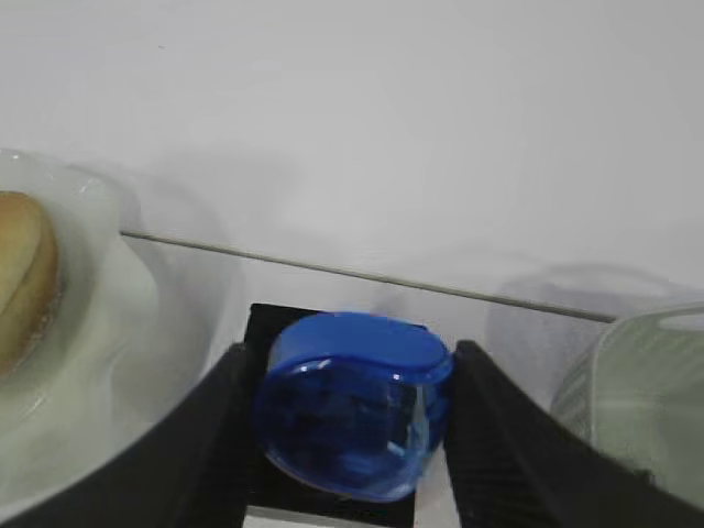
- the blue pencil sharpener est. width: 4 cm.
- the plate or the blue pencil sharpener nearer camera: The blue pencil sharpener.
